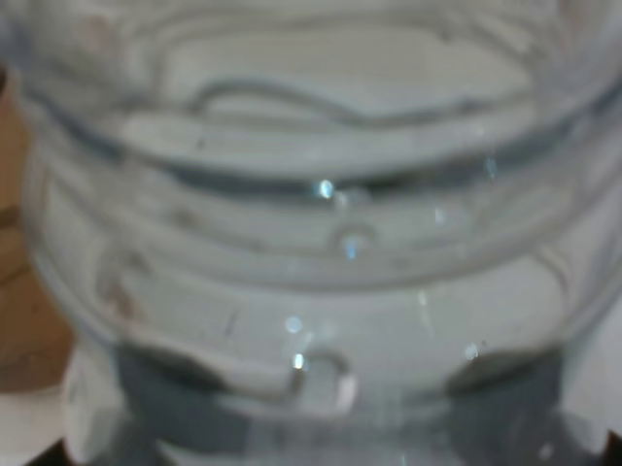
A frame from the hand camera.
Prompt: the depth at the spot at pixel [48, 396] in inches?
Response: I'd say 7.6 in.

